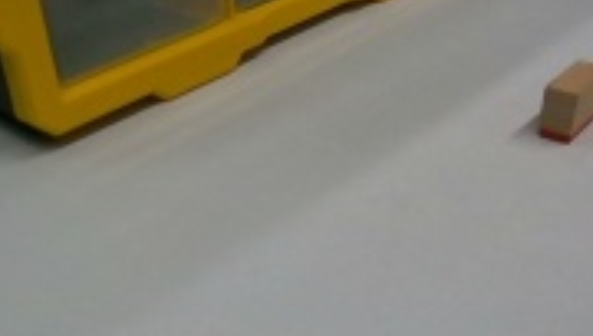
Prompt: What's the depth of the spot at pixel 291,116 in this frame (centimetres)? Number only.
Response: 35.7

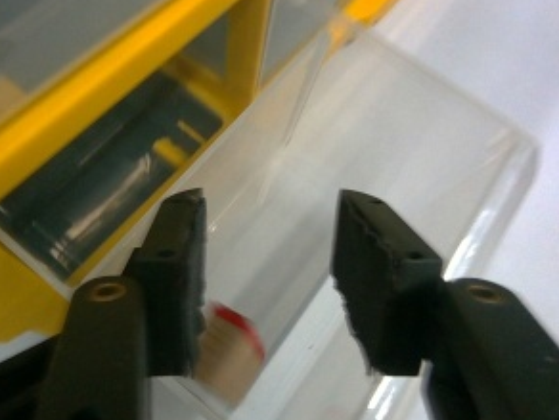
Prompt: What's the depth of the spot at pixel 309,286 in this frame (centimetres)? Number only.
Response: 20.7

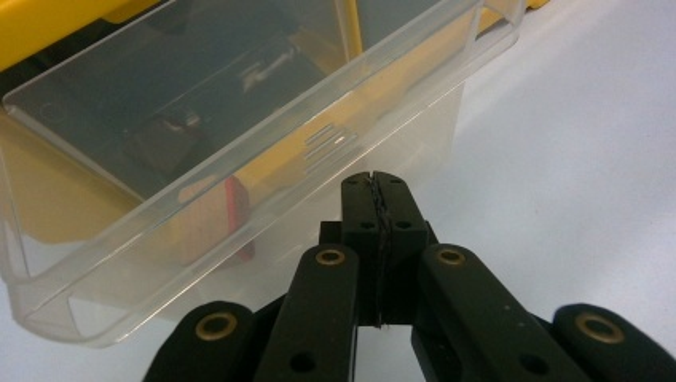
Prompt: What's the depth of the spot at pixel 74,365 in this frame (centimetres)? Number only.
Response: 15.5

